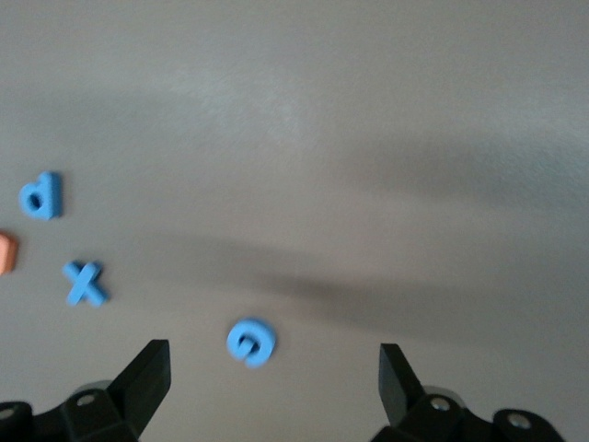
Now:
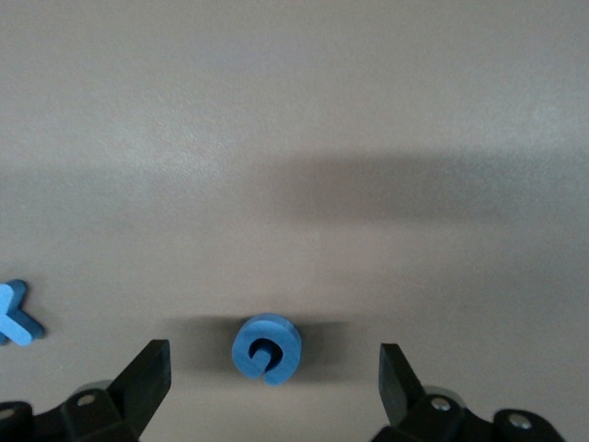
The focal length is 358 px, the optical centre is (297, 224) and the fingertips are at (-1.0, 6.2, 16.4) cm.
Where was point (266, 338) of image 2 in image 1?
[252, 334]
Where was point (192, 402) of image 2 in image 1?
[199, 378]
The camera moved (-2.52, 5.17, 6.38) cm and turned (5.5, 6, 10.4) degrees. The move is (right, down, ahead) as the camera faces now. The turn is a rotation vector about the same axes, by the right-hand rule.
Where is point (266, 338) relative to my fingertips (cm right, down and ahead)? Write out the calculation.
Match in image 1: (252, 334)
Lens distortion: small
Corrected for the turn = (252, 334) rotated by (-5.5, -6, -10.4) degrees = (236, 385)
Disparity in y = 385 - 338 = 47 px
Pixels from centre = 385 - 224 = 161 px
Depth = (focal length · move down - pixels from centre · move ahead) / disparity = (358 · 5.17 - 161 · 6.38) / 47 = (1850.86 - 1027.18) / 47 = 823.68 / 47 = 17.5 cm
Right of the camera = (x - centre x) · depth / focal length = (266 - 297) · 17.5 / 358 = -1.5 cm
Down from the camera = (y - centre y) · depth / focal length = (338 - 224) · 17.5 / 358 = 5.6 cm
Offset = (right, down, depth) - fingertips = (-1.5, 5.6, 17.5) - (-1.0, 6.2, 16.4) = (-0.5, -0.6, 1.1) cm
Would closing now pinch that exact spot? maybe
